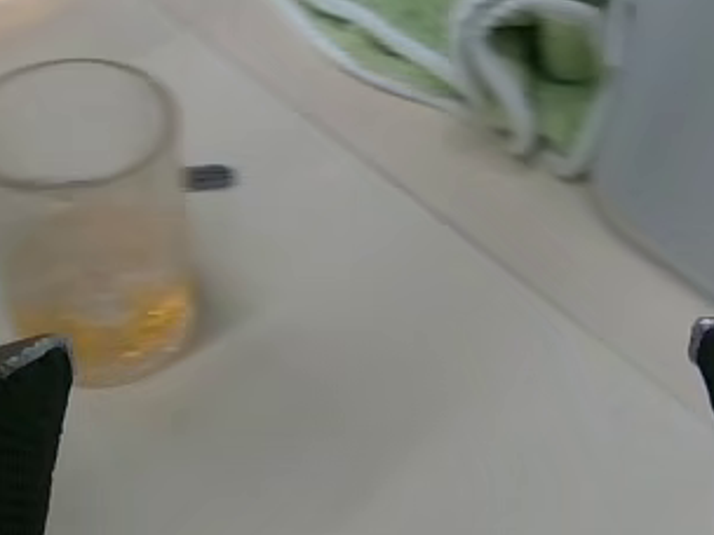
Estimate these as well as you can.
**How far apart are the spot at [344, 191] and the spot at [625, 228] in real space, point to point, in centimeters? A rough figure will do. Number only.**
12

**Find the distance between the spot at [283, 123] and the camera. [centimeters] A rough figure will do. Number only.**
45

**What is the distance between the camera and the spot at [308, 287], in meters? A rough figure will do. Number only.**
0.37

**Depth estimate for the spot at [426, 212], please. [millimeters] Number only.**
413

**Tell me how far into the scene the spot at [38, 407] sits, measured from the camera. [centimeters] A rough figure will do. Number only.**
9

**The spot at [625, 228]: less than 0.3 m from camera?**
no

